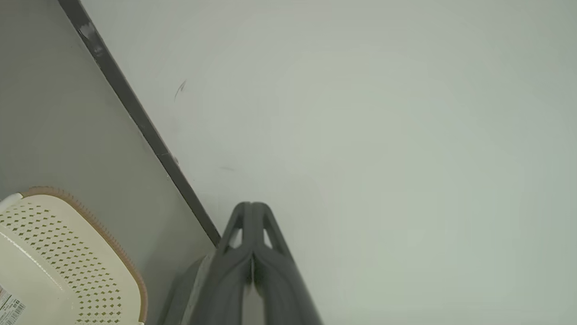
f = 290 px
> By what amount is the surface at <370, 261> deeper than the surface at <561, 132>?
~31.7cm
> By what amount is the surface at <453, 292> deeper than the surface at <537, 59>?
~48.6cm
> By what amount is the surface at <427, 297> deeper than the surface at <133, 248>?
~51.1cm
